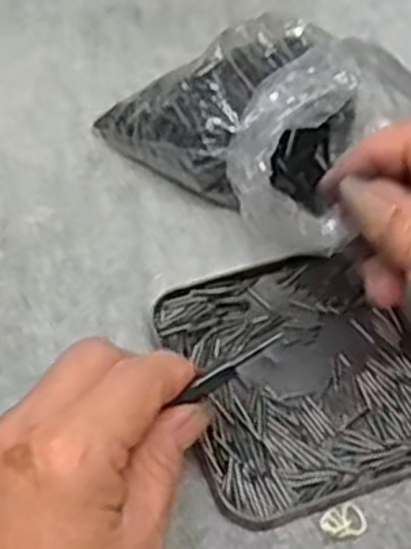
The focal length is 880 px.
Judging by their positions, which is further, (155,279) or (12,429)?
(155,279)

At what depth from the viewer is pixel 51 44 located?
44.9 cm

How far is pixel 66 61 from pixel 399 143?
213mm

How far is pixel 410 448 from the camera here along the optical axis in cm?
34.9

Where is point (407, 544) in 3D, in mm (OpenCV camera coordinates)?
(73, 97, 329)

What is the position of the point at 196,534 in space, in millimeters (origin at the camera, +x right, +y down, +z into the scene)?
(-3, 94, 327)

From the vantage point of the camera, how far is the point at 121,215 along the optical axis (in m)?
0.397

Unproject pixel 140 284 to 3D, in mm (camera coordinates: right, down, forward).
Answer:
(-28, 4, 379)

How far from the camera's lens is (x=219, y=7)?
1.570ft

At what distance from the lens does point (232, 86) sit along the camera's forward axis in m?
0.370

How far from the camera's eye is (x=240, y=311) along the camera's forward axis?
1.241 ft

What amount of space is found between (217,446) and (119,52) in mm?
219

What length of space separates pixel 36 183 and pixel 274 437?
6.27 inches

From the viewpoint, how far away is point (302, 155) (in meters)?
0.414

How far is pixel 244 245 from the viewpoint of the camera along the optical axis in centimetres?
39.9

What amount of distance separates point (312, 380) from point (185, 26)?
212 mm

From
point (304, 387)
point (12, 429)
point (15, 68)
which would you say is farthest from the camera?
point (15, 68)

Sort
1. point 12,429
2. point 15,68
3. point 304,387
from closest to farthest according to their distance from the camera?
point 12,429 → point 304,387 → point 15,68

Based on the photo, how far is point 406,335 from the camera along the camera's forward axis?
0.374 meters

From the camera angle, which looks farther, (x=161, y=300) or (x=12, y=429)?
(x=161, y=300)

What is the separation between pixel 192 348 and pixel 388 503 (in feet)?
0.313

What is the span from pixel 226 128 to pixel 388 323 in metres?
0.107
